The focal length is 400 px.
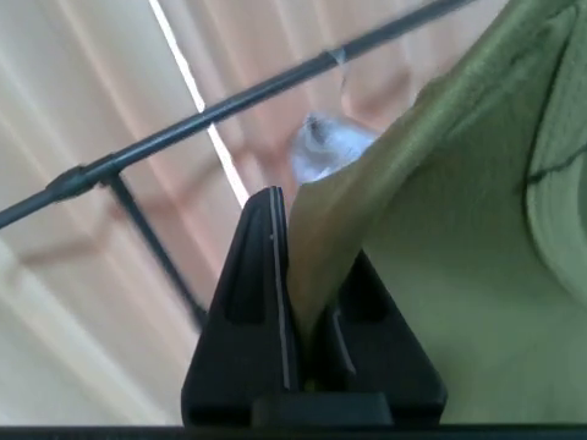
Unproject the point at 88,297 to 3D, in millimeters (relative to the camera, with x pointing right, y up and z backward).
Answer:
(-391, -148, -729)

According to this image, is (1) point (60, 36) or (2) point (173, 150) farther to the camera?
(2) point (173, 150)

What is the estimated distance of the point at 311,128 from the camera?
0.639 meters

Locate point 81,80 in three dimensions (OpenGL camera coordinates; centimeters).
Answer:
(-32.3, 21.3, -58.0)

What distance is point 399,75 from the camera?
2.556 feet

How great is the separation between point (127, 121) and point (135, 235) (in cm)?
20.6

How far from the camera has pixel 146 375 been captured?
874 millimetres

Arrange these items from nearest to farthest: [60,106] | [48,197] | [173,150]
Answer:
[48,197], [60,106], [173,150]

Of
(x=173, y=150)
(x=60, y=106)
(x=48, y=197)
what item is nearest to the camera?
(x=48, y=197)

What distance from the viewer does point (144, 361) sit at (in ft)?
2.826

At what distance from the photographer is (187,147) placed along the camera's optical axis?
682 mm

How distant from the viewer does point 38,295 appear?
672mm

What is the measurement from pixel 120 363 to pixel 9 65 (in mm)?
598

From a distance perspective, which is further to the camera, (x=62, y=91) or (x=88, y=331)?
(x=88, y=331)

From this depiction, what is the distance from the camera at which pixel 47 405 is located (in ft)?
2.699

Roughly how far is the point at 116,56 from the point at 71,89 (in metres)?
0.084

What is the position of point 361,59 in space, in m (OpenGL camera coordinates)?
(0.122, 0.295, -0.745)

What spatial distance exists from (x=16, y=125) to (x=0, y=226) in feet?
0.610

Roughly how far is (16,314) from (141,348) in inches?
10.10

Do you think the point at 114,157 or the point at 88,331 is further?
the point at 88,331

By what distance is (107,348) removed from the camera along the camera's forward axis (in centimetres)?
78.0

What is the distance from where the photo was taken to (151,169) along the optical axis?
70.4cm

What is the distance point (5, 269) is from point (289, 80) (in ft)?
1.849
